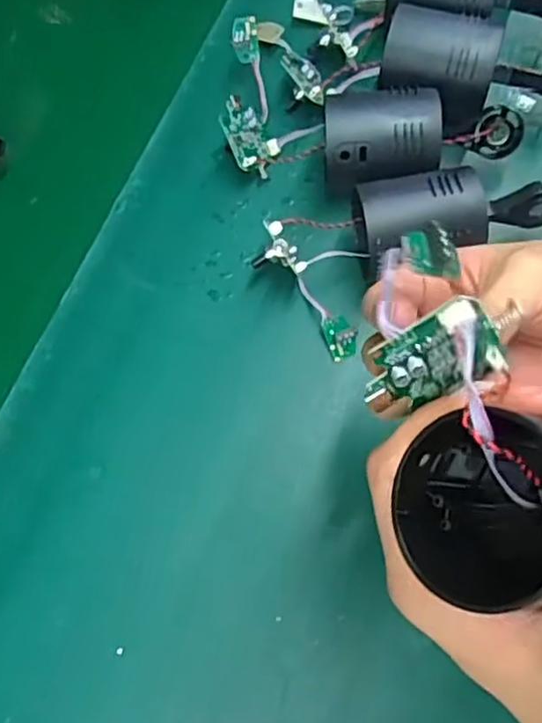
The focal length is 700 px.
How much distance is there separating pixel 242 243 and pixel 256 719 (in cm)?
27.0

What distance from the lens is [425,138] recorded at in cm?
40.0

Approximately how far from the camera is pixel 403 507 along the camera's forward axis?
0.203 metres

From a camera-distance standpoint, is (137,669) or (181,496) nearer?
(137,669)

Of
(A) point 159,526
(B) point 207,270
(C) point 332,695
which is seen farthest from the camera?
(B) point 207,270

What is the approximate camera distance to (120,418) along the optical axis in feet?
1.354

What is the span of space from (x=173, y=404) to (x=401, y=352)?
22.9 centimetres

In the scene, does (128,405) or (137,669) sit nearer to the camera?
(137,669)

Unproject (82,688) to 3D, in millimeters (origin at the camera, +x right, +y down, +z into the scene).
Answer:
(-98, 170, 357)

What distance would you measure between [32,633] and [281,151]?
31.9 cm

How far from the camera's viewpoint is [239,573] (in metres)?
0.370

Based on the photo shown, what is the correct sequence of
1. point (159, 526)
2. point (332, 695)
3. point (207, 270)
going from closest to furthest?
1. point (332, 695)
2. point (159, 526)
3. point (207, 270)

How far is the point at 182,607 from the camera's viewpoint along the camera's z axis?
0.368m

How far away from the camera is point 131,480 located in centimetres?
39.9

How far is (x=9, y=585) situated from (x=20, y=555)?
17 mm

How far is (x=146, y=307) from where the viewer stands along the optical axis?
0.431 m

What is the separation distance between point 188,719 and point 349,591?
104 millimetres

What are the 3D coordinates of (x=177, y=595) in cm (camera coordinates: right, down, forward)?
(-5.1, 12.6, 37.1)

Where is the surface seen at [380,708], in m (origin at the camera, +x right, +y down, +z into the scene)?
(0.055, 0.174, 0.342)

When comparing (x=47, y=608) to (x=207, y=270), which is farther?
(x=207, y=270)

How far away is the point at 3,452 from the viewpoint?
1.332 ft

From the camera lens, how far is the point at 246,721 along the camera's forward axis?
1.131 ft

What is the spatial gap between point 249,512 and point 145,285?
0.510 ft
